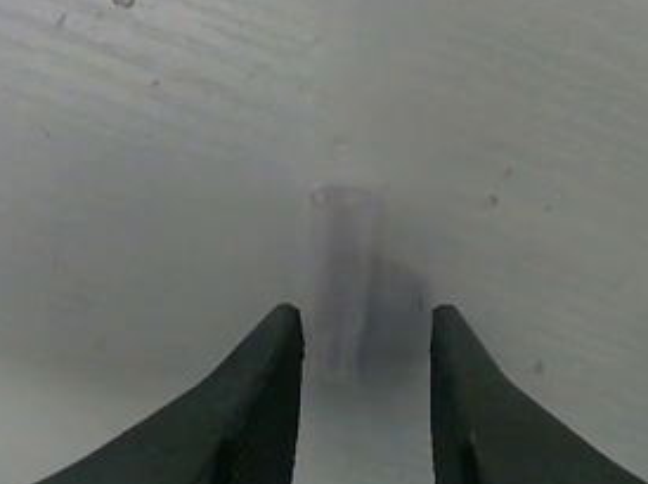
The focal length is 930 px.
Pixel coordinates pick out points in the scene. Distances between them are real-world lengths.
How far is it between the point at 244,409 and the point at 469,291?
60mm

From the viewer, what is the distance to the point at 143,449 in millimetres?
94

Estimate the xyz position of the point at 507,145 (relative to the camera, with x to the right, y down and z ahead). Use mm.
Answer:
(29, -15, 144)

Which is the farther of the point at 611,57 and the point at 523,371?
the point at 523,371

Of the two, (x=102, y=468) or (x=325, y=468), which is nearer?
(x=102, y=468)

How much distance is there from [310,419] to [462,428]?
7.4 centimetres

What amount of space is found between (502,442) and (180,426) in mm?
34

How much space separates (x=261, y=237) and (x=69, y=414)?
0.170ft

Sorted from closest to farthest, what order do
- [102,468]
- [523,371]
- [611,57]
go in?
[102,468]
[611,57]
[523,371]

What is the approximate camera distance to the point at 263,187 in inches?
5.99

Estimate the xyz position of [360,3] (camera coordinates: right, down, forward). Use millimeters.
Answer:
(6, -36, 139)

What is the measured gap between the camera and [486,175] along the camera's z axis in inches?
5.77

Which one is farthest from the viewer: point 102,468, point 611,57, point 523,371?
point 523,371

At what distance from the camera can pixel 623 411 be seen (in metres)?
0.16

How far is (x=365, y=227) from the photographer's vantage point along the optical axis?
0.501 ft

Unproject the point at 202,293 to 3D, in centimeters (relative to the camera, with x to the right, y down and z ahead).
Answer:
(-2.1, 0.9, 16.1)

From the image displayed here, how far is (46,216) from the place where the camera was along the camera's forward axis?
0.523 ft

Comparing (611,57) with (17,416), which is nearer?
(611,57)

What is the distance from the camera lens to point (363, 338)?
16.1 centimetres

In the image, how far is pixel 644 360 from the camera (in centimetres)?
15.5

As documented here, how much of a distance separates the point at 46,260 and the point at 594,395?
0.10 meters

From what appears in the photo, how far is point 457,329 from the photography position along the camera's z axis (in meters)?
0.14
